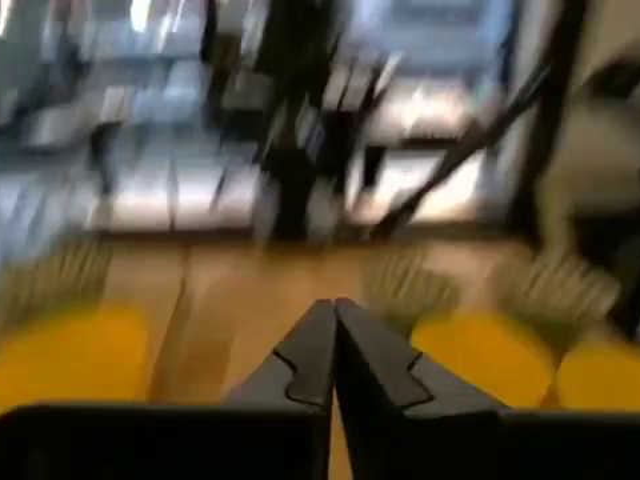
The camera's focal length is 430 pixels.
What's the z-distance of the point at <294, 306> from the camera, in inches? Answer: 21.1 inches
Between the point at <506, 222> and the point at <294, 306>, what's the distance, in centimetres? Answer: 39.7 centimetres
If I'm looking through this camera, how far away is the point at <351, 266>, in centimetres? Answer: 62.3 centimetres
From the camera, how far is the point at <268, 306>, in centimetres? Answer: 53.4 centimetres
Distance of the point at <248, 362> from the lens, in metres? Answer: 0.440 metres
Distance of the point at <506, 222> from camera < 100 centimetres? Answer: yes
